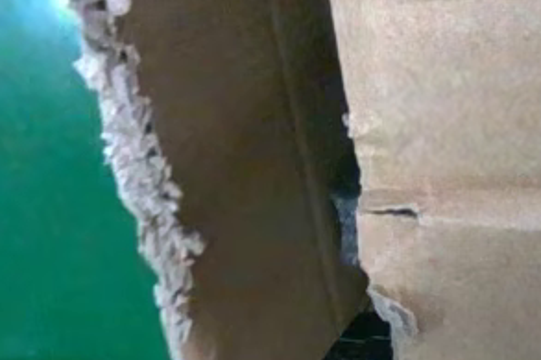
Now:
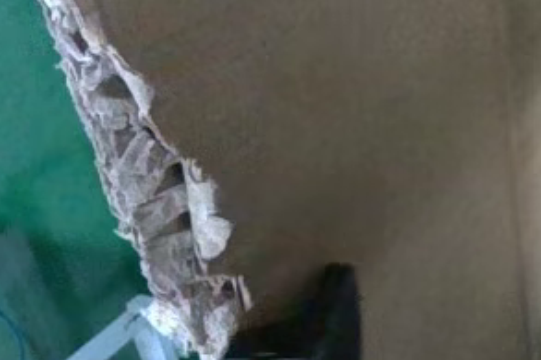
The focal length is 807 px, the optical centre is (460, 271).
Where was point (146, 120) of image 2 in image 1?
out of view
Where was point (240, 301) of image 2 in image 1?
[130, 63]
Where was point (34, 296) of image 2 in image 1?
out of view
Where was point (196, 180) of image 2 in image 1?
out of view
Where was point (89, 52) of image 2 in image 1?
out of view
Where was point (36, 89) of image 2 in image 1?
out of view
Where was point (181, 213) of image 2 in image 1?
out of view
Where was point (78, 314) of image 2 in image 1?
out of view
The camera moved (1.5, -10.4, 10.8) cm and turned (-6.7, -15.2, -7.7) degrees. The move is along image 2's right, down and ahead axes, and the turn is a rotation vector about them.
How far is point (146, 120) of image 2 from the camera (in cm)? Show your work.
In image 1: out of view, so can't triangulate
Depth ≈ 11.0 cm
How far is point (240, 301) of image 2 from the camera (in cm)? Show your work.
In image 1: (130, 63)
Lens distortion: small
Without the rotation = (130, 63) rotated by (6.7, 15.2, 7.7) degrees = (388, -52)
Disparity in y = -52 - 301 = -353 px
Pixels from centre = -52 - 271 = -323 px
Depth = (focal length * move down - pixels from centre * move ahead) / disparity = (807 * (-10.4) - (-323) * 10.8) / (-353) = (-8392.8 - (-3488.4)) / (-353) = -4904.4 / (-353) = 13.9 cm
